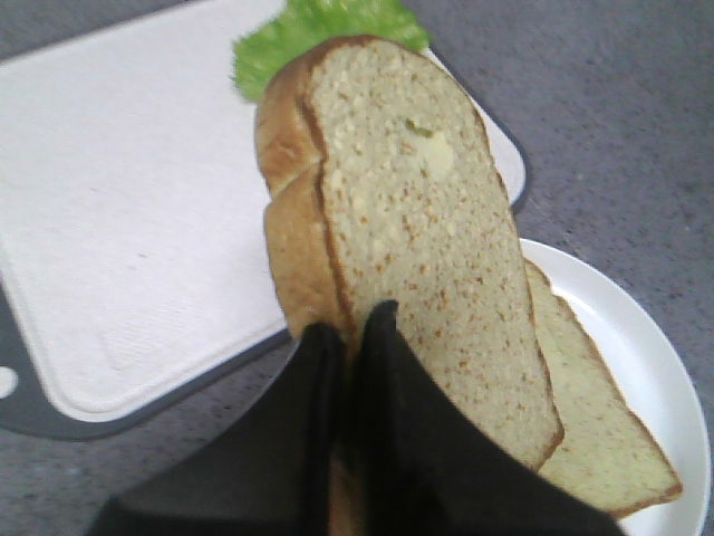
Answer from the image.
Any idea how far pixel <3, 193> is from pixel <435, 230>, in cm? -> About 27.6 centimeters.
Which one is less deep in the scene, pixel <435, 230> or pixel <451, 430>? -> Pixel <451, 430>.
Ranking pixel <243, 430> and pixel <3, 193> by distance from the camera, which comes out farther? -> Pixel <3, 193>.
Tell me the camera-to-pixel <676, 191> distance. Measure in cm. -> About 36.1 centimeters.
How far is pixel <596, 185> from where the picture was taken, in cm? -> About 35.8 centimeters.
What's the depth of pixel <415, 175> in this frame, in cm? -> About 14.4 centimeters.
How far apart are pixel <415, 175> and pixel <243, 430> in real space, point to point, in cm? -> About 8.6 centimeters.
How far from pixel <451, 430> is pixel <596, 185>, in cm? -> About 31.9 centimeters.
